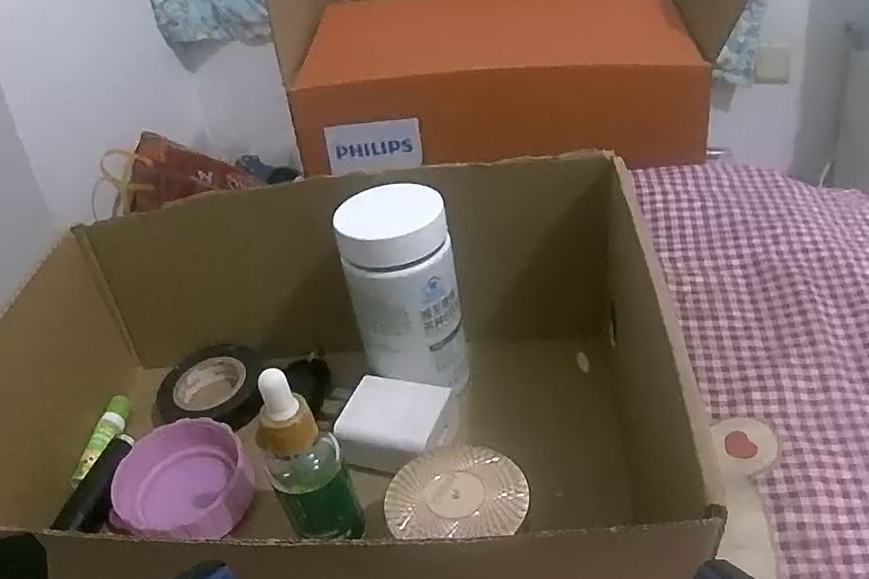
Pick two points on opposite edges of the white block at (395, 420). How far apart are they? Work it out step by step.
Real size ≈ 4.5 cm
Edges: (387, 473), (402, 381)
Size in pixels = √((402 - 387)² + (473 - 381)²) = 93 px
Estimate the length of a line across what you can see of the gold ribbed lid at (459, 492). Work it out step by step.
Real size ≈ 5.6 cm
Edges: (386, 492), (530, 492)
Size in pixels = 530 - 386 = 144 px
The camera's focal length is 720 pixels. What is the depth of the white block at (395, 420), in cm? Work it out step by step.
Depth = focal length · real size / size in pixels = 720 · 4.5 / 93 = 34.8 cm
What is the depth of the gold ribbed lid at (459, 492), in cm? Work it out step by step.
Depth = focal length · real size / size in pixels = 720 · 5.6 / 144 = 28.0 cm
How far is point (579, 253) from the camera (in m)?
0.36
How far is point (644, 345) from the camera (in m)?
0.27
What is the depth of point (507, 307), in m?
0.39
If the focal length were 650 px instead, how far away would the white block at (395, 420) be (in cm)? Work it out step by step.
Depth = focal length · real size / size in pixels = 650 · 4.5 / 93 = 31.5 cm
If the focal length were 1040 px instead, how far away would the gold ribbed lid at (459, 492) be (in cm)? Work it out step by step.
Depth = focal length · real size / size in pixels = 1040 · 5.6 / 144 = 40.4 cm
